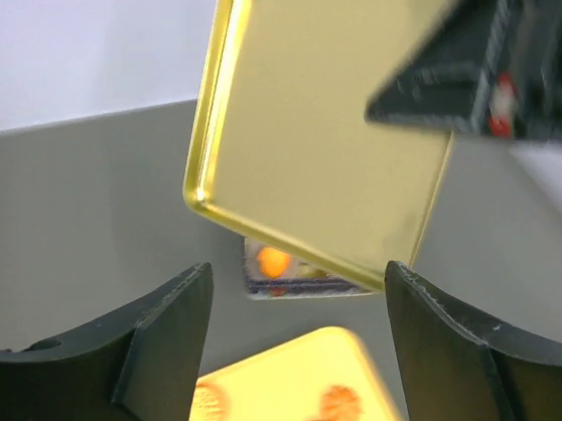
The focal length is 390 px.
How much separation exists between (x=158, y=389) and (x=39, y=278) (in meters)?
0.455

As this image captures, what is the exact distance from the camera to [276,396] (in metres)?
0.415

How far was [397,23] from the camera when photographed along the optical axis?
0.207 m

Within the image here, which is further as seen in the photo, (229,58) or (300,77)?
(229,58)

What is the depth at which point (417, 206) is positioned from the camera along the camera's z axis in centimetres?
20.5

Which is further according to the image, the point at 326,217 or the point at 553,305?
the point at 553,305

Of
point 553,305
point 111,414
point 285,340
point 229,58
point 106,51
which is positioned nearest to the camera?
point 111,414

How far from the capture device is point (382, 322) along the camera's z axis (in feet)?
1.547

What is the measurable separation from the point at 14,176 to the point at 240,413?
437 millimetres

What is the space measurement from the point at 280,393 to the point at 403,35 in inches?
14.29

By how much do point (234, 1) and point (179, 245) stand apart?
0.319m

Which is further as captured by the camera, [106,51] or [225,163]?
[106,51]

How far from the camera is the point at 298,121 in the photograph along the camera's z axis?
9.87 inches

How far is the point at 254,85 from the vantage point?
0.270 m

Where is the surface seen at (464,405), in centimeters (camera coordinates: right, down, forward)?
(3.7, 3.9, 7.5)

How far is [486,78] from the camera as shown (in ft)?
0.479

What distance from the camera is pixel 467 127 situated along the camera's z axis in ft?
0.518

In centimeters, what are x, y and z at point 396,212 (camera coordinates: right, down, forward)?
(6.3, 0.1, 21.4)

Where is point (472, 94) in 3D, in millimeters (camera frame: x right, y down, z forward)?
(76, -46, 154)

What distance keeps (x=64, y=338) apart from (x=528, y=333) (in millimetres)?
97

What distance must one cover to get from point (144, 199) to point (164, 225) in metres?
0.051

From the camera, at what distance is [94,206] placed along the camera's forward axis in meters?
0.531

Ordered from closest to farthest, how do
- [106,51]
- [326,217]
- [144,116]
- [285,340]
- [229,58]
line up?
[326,217], [229,58], [285,340], [106,51], [144,116]
